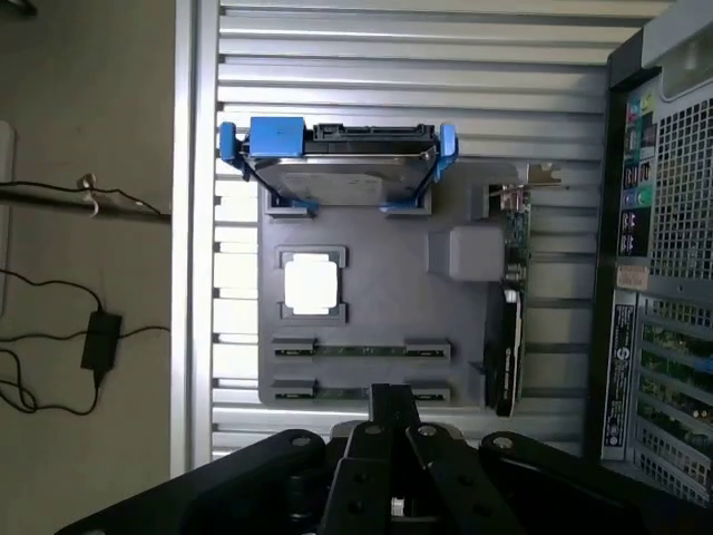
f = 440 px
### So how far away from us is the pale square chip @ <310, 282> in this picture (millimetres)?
355mm.

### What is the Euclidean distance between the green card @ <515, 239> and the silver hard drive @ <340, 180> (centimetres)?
12.7cm.

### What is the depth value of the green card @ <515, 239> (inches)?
11.7in.

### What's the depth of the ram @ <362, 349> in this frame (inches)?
14.5in.

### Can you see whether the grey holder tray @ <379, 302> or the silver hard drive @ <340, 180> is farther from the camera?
The grey holder tray.

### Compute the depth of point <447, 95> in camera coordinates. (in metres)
0.371m.

